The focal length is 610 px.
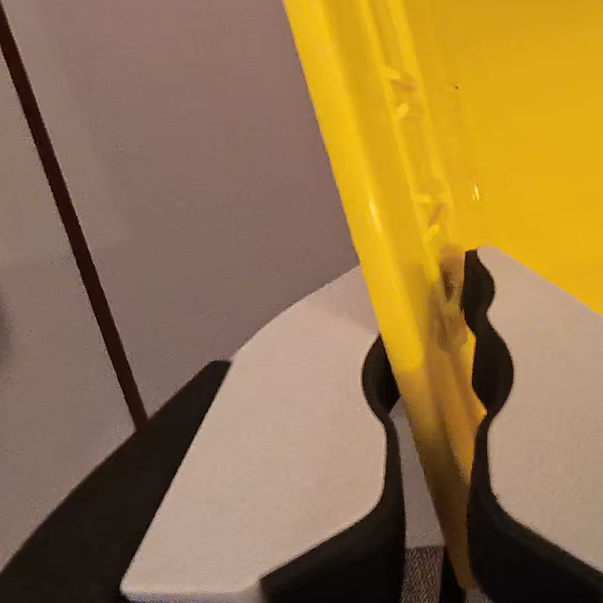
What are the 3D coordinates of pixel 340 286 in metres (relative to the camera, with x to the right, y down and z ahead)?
(0.009, -0.003, 0.114)

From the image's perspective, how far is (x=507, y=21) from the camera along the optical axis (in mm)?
162

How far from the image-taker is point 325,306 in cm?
10.9

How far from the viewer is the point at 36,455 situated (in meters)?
0.27

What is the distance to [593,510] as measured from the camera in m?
0.06

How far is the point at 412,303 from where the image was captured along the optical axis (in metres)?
0.10

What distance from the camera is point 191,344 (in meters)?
0.23

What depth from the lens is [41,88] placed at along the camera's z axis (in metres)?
0.22

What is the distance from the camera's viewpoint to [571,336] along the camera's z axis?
0.299 feet

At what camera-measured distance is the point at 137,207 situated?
0.727 ft
